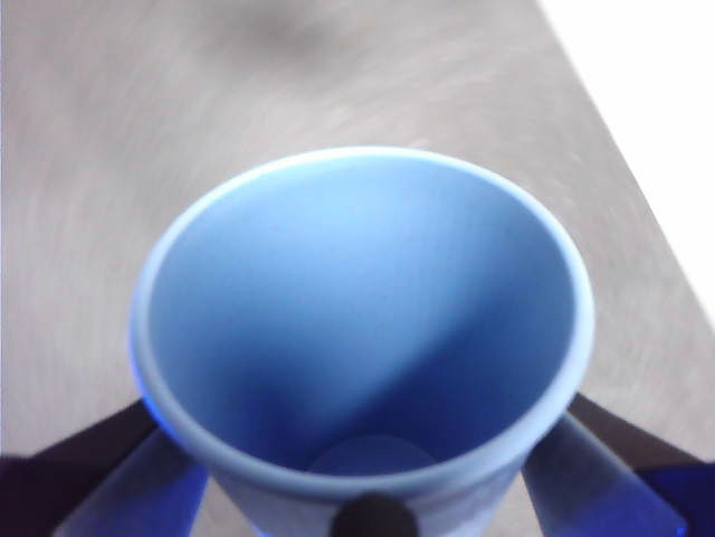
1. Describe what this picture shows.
A blue cup is seen from above between the gripper's dark and blue fingers, with a blurry grey surface behind it and a bright white area at the upper right.
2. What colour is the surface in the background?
Grey
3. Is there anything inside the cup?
No, it's empty
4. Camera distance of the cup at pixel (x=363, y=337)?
About 13.9 cm
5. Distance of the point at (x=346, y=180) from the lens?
About 11.0 cm
